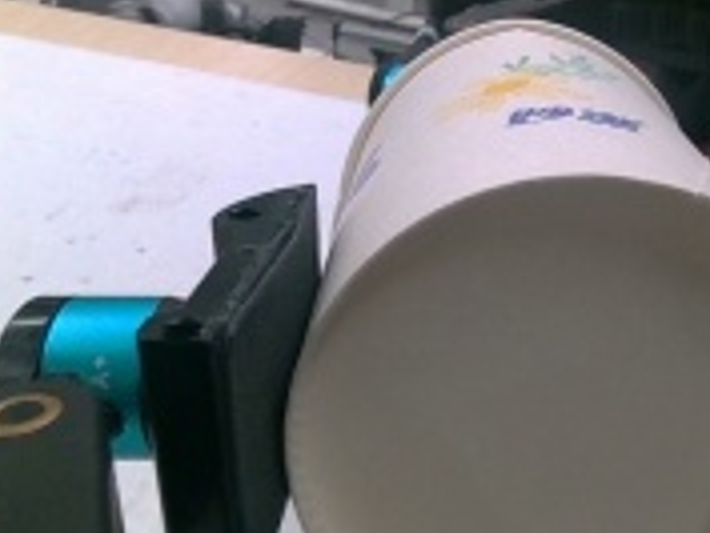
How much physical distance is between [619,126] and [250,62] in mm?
520

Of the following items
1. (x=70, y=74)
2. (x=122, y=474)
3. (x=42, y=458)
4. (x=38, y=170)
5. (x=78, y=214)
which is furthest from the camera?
(x=70, y=74)

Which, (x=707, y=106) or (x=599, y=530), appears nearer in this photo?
(x=599, y=530)

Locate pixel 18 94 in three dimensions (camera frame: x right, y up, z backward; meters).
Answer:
(-0.170, 0.089, -0.471)

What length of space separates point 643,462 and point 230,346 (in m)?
0.04

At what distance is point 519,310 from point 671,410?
1.7 cm

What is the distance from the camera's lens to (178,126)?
0.46 m

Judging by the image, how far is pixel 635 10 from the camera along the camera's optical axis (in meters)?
0.22

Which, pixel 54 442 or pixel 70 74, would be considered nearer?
pixel 54 442

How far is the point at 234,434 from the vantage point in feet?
0.25

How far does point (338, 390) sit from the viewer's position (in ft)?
0.27

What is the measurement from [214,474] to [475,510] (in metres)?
0.02

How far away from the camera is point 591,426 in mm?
79

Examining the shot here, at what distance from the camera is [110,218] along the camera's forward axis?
0.37 m

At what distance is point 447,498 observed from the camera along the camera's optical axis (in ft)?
0.27

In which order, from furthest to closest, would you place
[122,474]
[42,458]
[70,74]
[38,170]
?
[70,74] > [38,170] > [122,474] > [42,458]

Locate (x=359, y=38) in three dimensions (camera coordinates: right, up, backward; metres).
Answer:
(0.018, 0.650, -2.480)

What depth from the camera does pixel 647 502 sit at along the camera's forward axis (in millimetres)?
80

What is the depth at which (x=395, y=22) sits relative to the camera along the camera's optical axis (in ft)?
8.70

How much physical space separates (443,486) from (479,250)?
0.91 inches

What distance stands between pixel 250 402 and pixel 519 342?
0.03m

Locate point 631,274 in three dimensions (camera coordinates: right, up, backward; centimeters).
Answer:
(2.4, -0.1, -7.4)

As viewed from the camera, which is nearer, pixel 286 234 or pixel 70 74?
pixel 286 234
